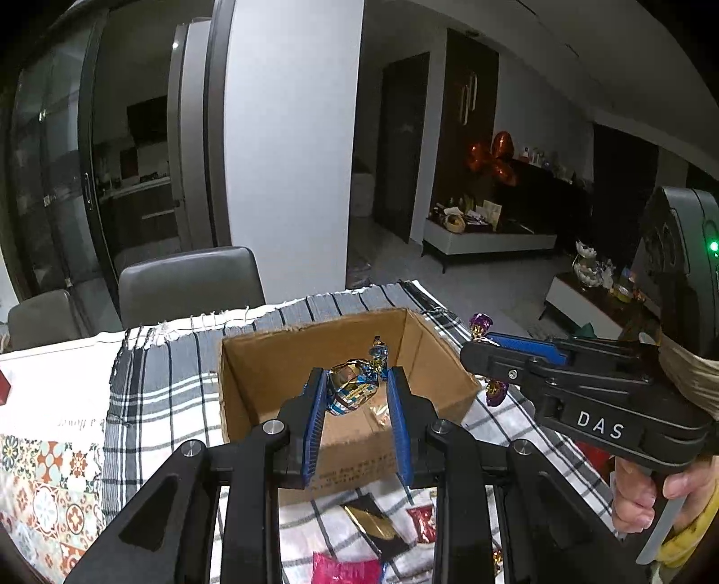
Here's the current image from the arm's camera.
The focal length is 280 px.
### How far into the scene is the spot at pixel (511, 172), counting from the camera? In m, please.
2.087 meters

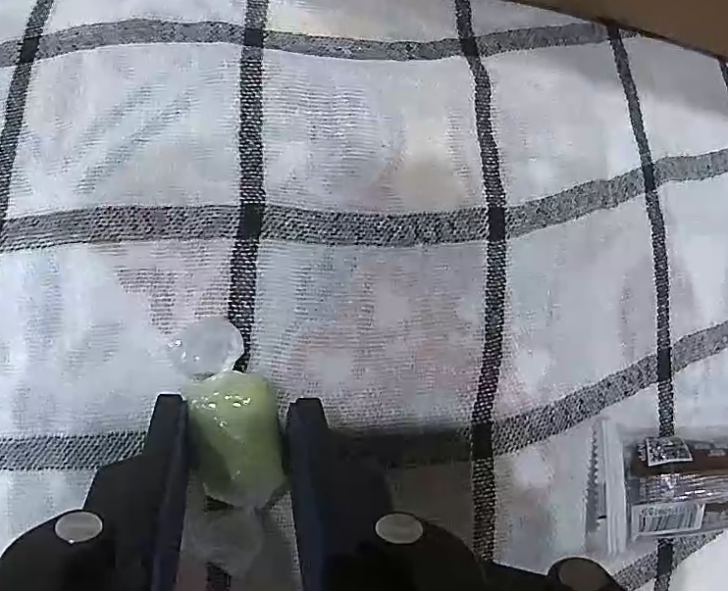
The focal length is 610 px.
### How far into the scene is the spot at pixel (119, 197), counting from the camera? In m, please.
0.130 meters

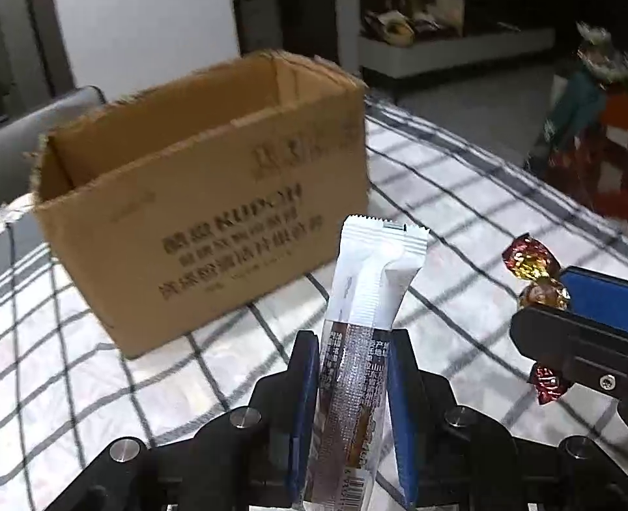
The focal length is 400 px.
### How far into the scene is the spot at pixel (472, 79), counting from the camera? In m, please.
2.626 meters

